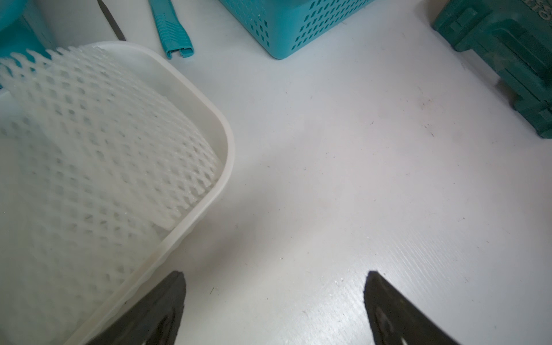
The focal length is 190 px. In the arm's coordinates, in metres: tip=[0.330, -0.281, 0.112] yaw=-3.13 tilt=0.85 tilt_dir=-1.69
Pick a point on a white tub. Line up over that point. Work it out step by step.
White tub: pixel (227, 143)
Spot straight below the gripper: (260, 266)
Gap right in the picture ~ -0.032 m
Gap up in the picture ~ 0.083 m
Picture right, in the arm's axes = (cos(yaw), sin(yaw)) = (cos(-3.13), sin(-3.13)) = (-1.000, -0.012)
Picture up, in the arm's axes = (-sin(yaw), cos(yaw)) = (0.012, -1.000)
Move = gap right * picture right + gap up * picture up = -0.032 * (-1.000, -0.012) + 0.083 * (0.012, -1.000) = (0.033, -0.083) m
New position = tip + move = (0.330, -0.281) + (0.033, -0.083) = (0.363, -0.364) m
Length of the move = sqrt(0.033**2 + (-0.083)**2) = 0.089 m
Already lined up (within 0.02 m)? 0.089 >= 0.02, so no
